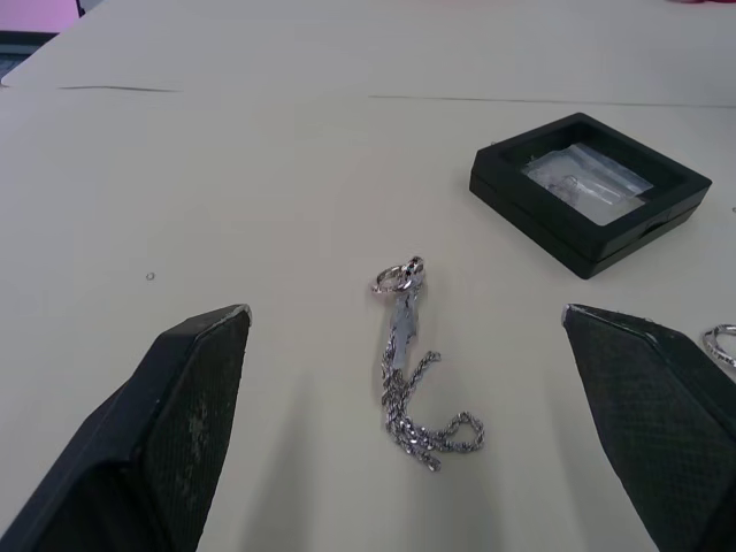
Tell me the distance between the camera and the surface at (x=466, y=321). Roughly is fine.
Answer: 16 cm
Tell me the distance between the camera and the surface at (x=708, y=363). Roughly is fine.
Answer: 7 cm
Tell me the distance between the camera and the surface at (x=166, y=388). Roughly is fine.
Answer: 6 cm
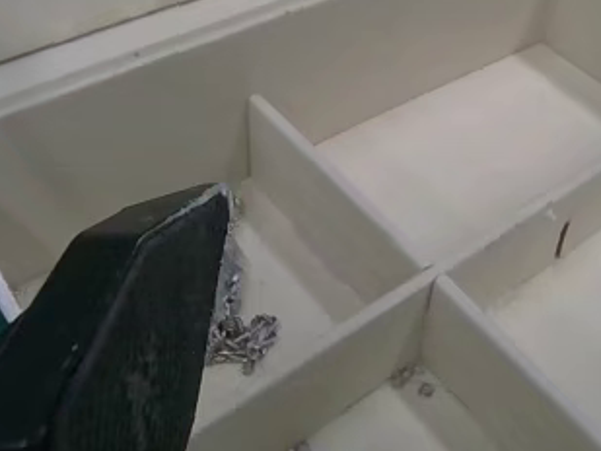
Tell me the distance between the camera and the surface at (x=481, y=142). Roughly is fine.
Answer: 26 cm
Tell me the distance between the camera and the surface at (x=100, y=67). Roughly is fine.
Answer: 20 cm
Tell me the distance between the camera and the surface at (x=246, y=333). Roughly is fine.
Answer: 21 cm
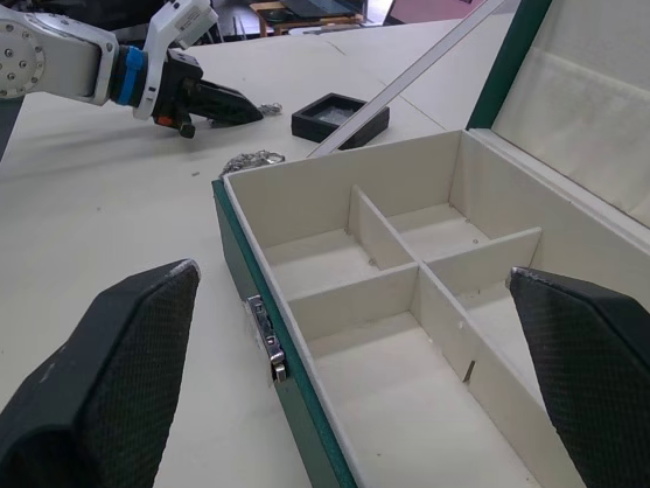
Tell me the distance between the camera and the surface at (x=70, y=350). Roughly is fine.
Answer: 6 cm
Tell me the distance between the camera and the surface at (x=508, y=366). Roughly is fine.
Answer: 19 cm
Tell me the distance between the camera and the surface at (x=381, y=171). Roughly is fine.
Answer: 29 cm
